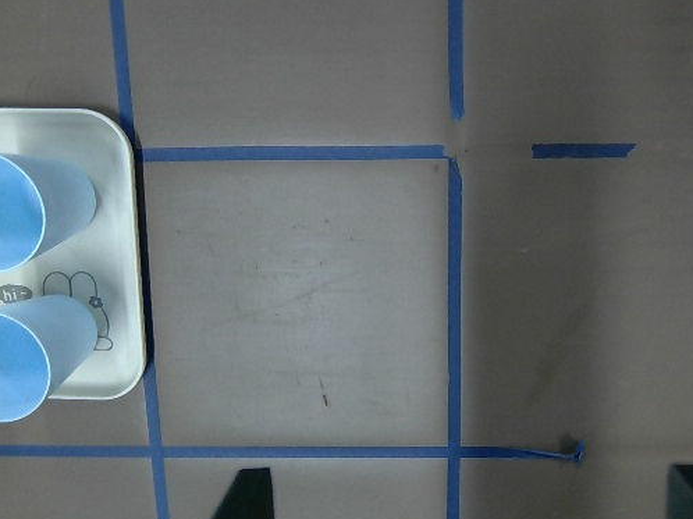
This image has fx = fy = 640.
The Euclidean distance from the gripper fingertips to the cup near x=32, y=342 is 0.390 metres.
